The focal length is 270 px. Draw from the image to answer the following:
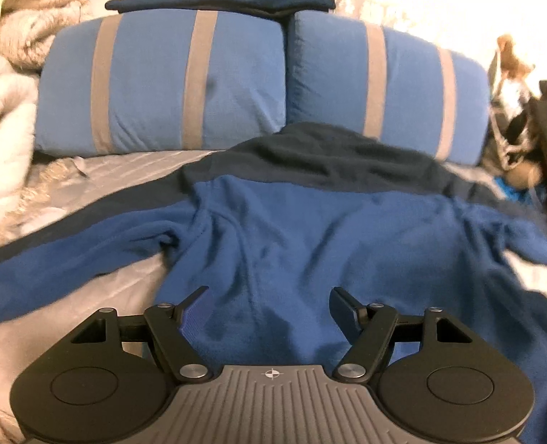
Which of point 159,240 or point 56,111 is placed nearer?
point 159,240

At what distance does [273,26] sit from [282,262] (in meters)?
0.504

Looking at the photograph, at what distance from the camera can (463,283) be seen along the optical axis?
10.44 inches

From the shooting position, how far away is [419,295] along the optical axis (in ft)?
0.846

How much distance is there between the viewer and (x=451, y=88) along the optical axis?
0.498 metres

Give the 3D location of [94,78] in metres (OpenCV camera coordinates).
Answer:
(-0.355, -0.291, 0.388)

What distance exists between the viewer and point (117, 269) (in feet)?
0.897

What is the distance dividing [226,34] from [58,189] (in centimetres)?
45.0

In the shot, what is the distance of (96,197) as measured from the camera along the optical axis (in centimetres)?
38.8

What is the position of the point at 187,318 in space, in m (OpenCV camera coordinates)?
(-0.034, 0.038, 0.097)

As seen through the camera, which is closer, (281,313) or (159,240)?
(281,313)

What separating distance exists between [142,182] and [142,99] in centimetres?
17.1

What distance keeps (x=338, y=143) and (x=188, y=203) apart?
0.285m

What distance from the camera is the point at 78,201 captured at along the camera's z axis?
37.7 cm

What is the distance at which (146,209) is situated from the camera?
1.137ft

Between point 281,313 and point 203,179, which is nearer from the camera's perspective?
point 281,313

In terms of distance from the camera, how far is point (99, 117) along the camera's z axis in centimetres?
42.5
